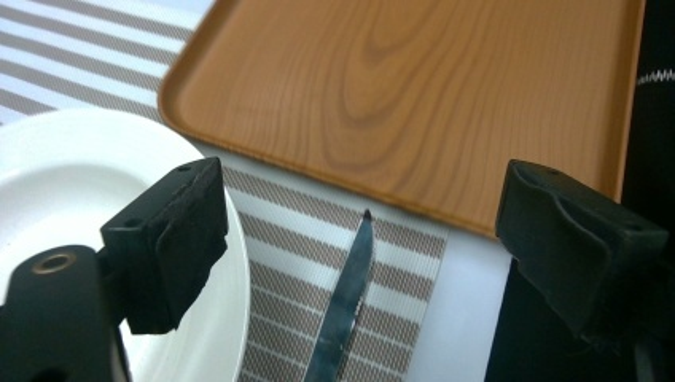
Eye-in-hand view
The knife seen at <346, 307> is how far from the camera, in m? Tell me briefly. Somewhere near 0.171 metres.
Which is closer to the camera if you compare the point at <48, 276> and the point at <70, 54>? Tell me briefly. It looks like the point at <48, 276> is nearer.
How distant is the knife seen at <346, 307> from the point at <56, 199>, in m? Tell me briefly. Straight line: 0.175 metres.
